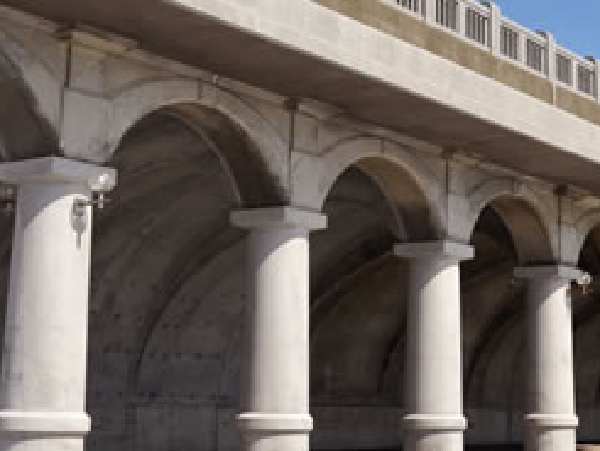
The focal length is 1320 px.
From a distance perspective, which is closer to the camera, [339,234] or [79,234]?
[79,234]

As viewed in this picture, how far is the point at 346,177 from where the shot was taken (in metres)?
33.3

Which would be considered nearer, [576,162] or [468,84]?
[468,84]

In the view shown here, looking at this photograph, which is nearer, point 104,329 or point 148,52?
point 148,52

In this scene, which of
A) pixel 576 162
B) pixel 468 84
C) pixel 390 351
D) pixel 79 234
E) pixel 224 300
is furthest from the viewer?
pixel 390 351

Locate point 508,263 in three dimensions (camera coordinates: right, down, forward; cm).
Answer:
(679, 122, 4332)

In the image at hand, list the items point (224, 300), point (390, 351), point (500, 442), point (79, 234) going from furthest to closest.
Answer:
point (500, 442) → point (390, 351) → point (224, 300) → point (79, 234)

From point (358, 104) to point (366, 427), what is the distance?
67.6 feet

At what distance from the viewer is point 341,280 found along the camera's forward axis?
1511 inches

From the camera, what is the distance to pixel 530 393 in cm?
3049

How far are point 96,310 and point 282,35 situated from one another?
12953mm

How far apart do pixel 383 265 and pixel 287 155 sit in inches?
657

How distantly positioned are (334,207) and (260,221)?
1311cm

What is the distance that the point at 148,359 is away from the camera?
107ft

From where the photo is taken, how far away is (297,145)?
2290cm

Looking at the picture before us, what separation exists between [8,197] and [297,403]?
6400mm

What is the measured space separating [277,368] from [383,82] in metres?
4.99

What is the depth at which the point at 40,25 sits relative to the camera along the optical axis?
59.6 ft

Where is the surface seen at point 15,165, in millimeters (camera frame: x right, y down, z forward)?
(-3940, -833, 18272)

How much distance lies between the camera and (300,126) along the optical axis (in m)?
23.0

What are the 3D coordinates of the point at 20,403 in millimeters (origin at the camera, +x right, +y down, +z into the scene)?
(-3698, 2341, 17697)

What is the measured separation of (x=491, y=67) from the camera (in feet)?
85.2

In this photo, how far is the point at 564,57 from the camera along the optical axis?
1149 inches
